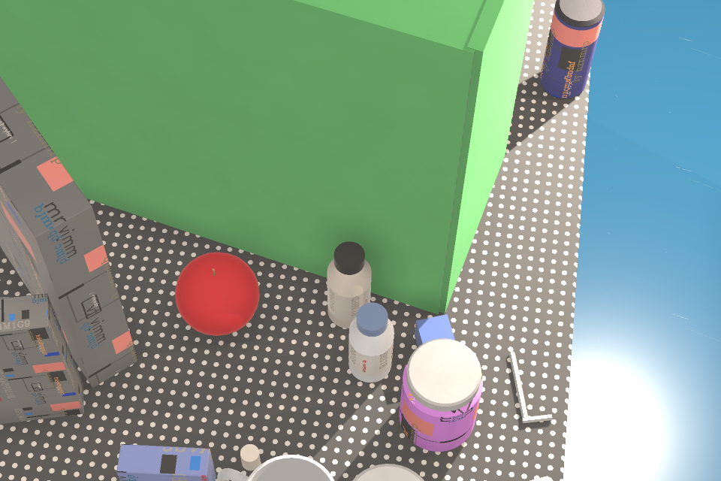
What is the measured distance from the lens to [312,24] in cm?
104.3

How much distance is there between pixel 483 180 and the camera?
52.00 inches

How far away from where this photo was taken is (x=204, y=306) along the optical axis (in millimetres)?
1292

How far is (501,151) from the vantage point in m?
1.413

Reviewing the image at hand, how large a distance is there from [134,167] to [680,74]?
4.176ft

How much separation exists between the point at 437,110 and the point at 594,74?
129.3 cm

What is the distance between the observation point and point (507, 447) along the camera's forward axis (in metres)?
1.293

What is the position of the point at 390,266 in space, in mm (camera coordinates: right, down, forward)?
(30, 26, 1319)

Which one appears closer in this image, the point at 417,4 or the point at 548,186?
the point at 417,4

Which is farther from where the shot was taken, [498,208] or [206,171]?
[498,208]

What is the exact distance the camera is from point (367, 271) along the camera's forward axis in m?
1.292

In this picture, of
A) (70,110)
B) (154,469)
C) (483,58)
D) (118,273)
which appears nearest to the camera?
(483,58)

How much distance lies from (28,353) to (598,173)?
1.256 meters

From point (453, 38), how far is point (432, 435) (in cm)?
41.5

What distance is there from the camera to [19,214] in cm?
108.0

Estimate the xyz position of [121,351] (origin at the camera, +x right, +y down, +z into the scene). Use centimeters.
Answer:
(-23.5, 10.9, 129.8)

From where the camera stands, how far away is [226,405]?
131.2 cm
